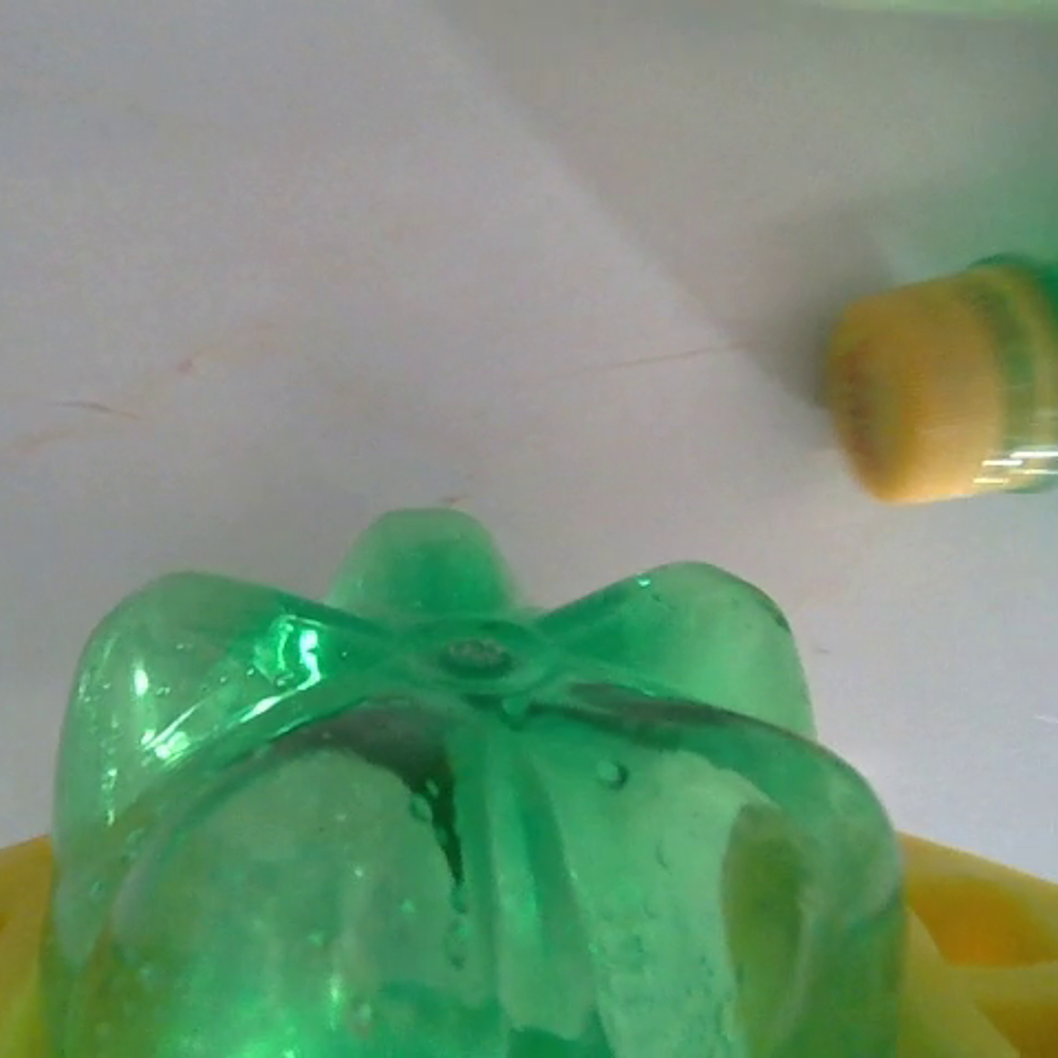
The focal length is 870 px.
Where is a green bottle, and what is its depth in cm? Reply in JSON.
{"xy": [995, 375], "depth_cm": 10.7}
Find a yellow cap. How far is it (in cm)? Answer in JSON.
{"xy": [951, 384], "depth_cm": 10.8}
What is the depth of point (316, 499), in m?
0.128
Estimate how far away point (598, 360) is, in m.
0.130
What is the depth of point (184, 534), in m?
0.127
